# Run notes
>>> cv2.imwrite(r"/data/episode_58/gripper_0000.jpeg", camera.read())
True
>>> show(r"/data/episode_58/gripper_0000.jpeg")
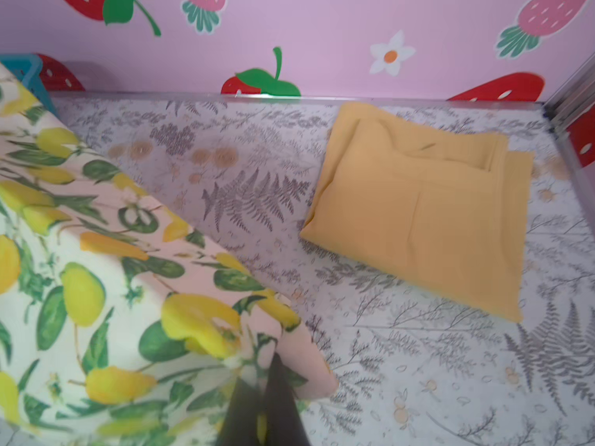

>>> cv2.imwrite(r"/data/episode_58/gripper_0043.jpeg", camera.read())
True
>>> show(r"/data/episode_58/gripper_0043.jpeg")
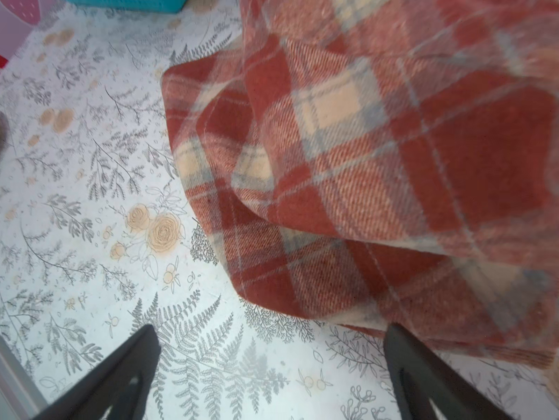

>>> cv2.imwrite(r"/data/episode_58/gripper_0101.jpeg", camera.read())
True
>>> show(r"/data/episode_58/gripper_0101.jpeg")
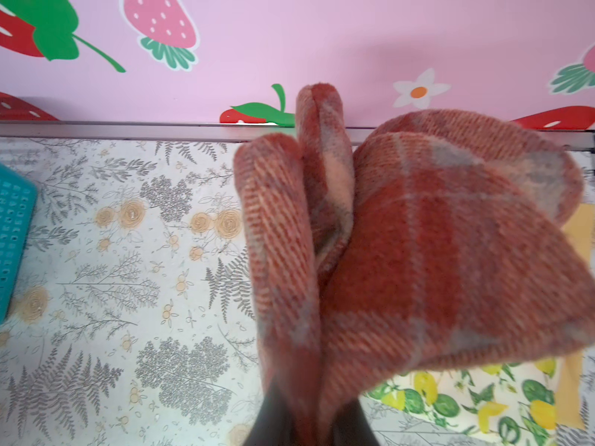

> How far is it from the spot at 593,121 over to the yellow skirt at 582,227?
14.0 cm.
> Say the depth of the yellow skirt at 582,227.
27.4 cm.
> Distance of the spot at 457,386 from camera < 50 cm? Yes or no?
Yes.
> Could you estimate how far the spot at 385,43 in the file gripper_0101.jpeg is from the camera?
23.7 cm.
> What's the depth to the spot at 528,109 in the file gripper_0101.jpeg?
29.3 cm.
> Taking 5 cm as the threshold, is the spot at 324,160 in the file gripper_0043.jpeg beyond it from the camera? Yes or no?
Yes.
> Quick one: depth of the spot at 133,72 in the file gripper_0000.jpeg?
45.1 cm.
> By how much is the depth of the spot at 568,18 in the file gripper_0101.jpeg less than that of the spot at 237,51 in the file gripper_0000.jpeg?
22.4 cm.
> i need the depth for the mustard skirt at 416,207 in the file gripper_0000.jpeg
34.9 cm.
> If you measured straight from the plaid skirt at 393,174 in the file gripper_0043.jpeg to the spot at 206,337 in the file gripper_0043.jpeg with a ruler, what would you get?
19.0 cm.
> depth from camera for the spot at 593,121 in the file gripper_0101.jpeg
29.9 cm.
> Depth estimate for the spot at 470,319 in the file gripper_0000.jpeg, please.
31.9 cm.
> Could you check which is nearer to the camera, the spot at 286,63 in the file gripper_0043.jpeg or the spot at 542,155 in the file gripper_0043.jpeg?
The spot at 542,155 in the file gripper_0043.jpeg.
